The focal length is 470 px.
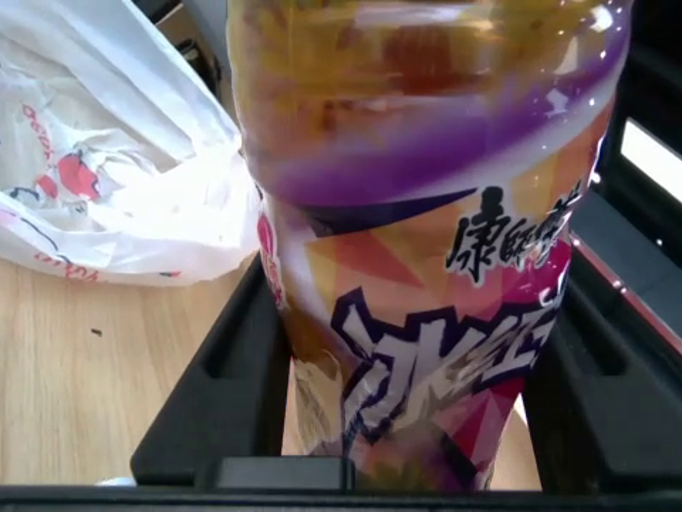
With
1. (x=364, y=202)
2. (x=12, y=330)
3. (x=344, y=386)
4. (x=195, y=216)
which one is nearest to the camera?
(x=364, y=202)

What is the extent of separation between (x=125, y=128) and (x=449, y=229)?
0.44 metres

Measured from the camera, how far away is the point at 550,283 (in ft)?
0.25

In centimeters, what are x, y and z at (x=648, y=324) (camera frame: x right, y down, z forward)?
(128.1, 28.7, 185.3)

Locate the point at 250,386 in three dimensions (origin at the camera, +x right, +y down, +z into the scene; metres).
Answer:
(-0.015, 0.022, 0.078)

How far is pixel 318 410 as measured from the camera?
0.10 metres

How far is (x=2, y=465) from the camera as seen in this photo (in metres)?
0.17

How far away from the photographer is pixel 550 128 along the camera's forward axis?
0.195 ft

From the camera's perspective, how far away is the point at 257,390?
0.08 meters

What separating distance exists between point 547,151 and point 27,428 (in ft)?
0.71

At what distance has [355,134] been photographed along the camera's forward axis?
0.06m

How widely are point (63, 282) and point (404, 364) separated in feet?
0.81

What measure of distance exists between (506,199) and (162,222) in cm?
29.5

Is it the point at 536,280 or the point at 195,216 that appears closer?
the point at 536,280

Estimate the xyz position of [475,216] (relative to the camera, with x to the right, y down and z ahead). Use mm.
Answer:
(19, -5, 64)

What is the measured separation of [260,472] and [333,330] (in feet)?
0.08

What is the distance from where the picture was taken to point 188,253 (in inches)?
10.38

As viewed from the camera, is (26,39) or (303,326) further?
(26,39)

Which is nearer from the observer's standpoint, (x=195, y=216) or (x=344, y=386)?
(x=344, y=386)

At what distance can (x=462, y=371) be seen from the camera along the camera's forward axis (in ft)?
0.26

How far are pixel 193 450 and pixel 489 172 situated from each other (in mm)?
57

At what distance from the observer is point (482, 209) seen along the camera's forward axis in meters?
0.06

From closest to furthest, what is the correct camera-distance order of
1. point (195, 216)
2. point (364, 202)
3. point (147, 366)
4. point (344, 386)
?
point (364, 202) < point (344, 386) < point (147, 366) < point (195, 216)
